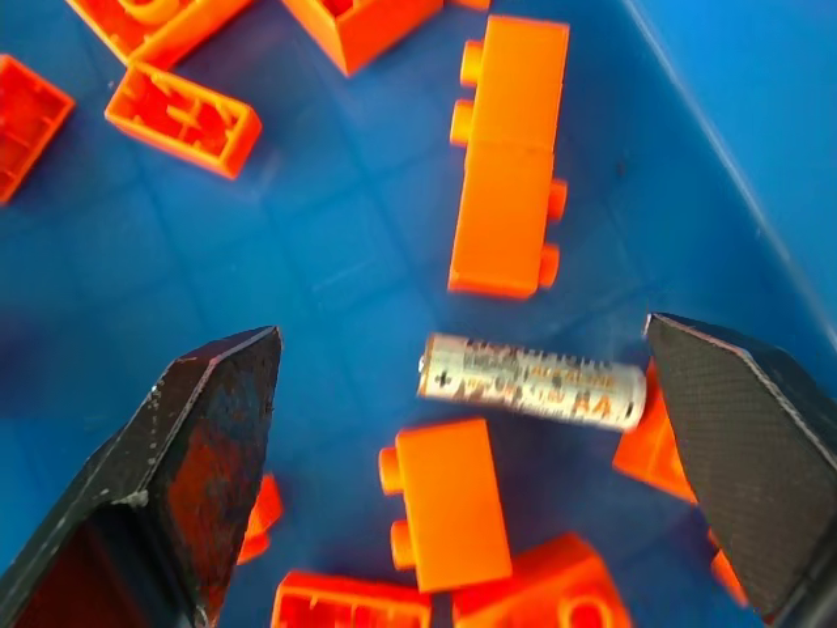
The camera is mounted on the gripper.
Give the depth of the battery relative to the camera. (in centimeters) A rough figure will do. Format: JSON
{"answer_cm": 11}
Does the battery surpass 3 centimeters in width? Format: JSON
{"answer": false}
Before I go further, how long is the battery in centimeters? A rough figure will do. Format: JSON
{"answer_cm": 5}
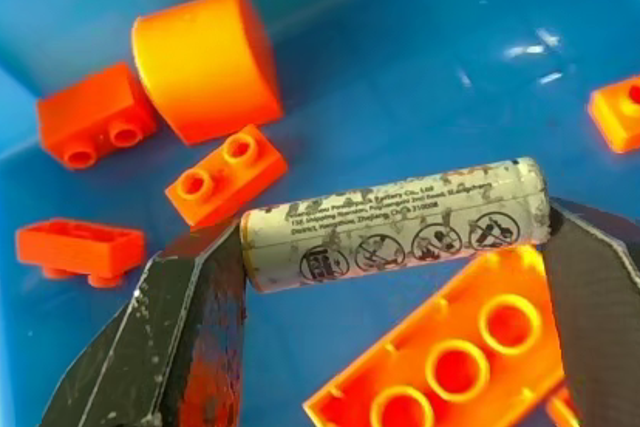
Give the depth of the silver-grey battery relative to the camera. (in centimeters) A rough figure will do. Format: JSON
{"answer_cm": 9}
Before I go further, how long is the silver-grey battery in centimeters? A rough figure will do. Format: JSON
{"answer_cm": 5}
